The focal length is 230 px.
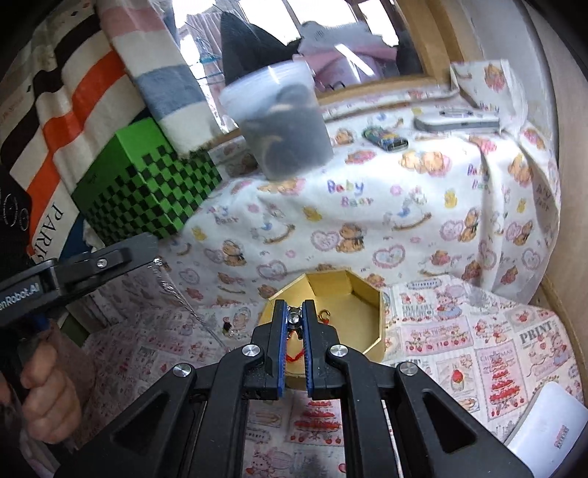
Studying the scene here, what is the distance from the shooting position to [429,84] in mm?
211

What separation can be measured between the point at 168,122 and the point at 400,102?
0.273 m

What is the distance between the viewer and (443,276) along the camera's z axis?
221 mm

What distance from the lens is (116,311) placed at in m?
0.469

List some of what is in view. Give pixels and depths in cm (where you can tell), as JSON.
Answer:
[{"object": "small dark trinket", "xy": [228, 327], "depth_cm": 27.9}, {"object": "thin clear plastic bag", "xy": [173, 291]}, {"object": "gold octagonal box", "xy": [368, 291], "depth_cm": 21.4}, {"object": "small silver pendant", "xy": [294, 318], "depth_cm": 11.4}, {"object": "green chequered box", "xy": [147, 184], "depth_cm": 18.5}, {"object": "flat white case", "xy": [459, 120], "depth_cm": 15.2}]

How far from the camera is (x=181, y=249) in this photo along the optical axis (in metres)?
0.266

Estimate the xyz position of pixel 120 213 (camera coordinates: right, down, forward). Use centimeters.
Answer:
(-21.0, -4.2, 21.2)

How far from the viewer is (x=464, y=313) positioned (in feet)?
0.572

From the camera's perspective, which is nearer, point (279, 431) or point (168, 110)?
point (279, 431)

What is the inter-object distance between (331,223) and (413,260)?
103 mm

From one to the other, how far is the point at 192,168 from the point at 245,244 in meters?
0.125

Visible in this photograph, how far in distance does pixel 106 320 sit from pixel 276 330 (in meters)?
0.661

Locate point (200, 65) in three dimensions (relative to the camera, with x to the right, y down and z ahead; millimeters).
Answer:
(-333, -651, 555)

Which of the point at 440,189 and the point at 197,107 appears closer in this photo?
the point at 440,189

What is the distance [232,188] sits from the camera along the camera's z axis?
0.248 m

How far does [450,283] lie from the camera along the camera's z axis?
209 millimetres

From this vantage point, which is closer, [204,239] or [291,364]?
[291,364]

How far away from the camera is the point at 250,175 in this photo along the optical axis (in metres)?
0.266
